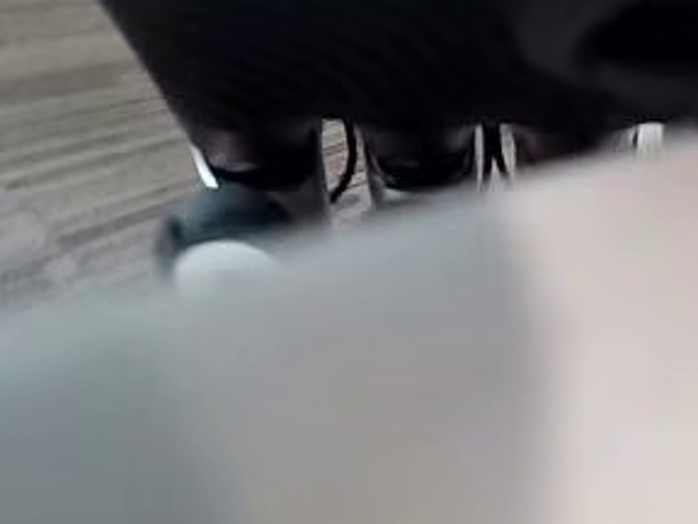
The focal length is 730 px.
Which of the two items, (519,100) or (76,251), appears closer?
(519,100)

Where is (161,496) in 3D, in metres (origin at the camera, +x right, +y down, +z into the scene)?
(-0.013, 0.016, 0.052)

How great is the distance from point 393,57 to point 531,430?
0.031m

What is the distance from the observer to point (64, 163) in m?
0.665

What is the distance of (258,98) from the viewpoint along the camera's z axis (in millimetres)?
71

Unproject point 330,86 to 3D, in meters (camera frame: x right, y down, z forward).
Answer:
(-0.001, -0.014, 0.066)

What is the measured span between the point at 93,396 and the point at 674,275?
45 mm

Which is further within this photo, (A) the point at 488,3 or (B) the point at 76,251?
(B) the point at 76,251

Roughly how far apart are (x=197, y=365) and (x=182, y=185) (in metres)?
0.667

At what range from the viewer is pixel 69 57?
73.1 cm

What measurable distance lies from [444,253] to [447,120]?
0.044 feet

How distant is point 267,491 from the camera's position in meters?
0.052

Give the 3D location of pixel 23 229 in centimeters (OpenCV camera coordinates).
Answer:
(-23.0, -1.7, 61.5)

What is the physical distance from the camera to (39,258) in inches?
23.90

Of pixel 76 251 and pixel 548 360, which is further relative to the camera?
pixel 76 251

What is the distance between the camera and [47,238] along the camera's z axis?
0.619 meters

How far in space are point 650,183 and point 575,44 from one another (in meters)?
0.014

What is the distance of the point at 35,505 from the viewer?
0.052 metres

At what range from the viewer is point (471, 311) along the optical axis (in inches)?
2.24

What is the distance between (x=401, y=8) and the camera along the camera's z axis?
0.186 ft

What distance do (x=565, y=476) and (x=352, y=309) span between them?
0.070ft
